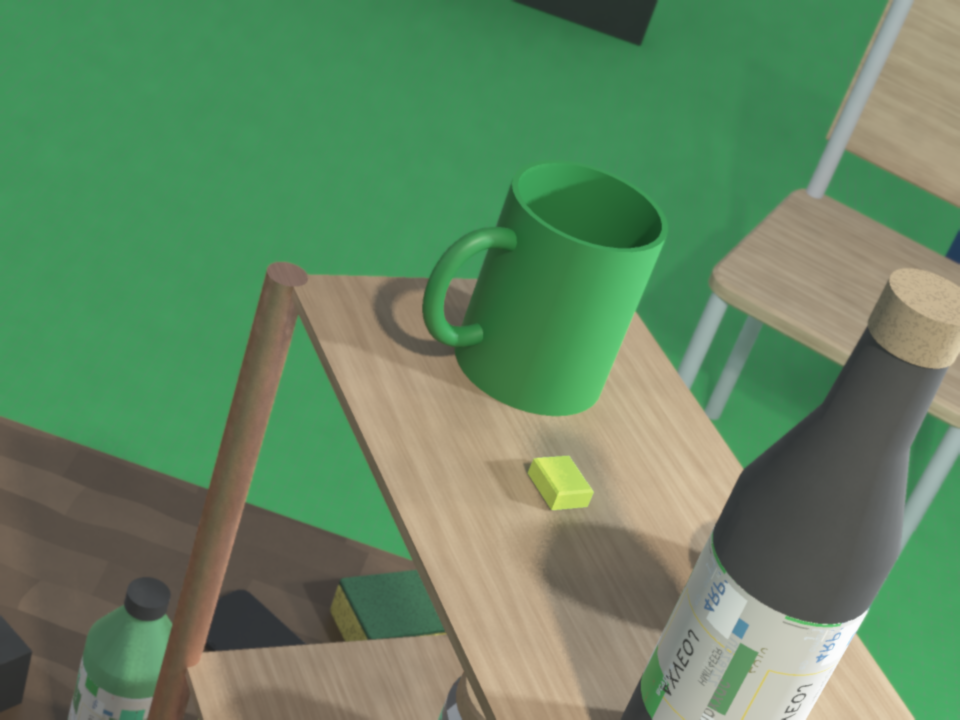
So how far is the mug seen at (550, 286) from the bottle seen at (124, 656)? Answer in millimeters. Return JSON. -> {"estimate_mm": 549}
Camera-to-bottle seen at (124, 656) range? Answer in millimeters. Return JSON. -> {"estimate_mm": 1220}
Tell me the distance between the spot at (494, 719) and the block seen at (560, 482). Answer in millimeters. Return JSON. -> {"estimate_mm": 142}
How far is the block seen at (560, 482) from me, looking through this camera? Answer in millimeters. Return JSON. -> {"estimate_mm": 794}
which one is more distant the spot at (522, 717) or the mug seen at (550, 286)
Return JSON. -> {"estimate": "mug seen at (550, 286)"}
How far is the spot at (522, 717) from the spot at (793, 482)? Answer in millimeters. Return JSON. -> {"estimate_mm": 166}
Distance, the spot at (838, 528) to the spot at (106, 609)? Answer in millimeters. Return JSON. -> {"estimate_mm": 963}
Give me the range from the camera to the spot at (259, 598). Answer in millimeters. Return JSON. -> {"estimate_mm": 1495}
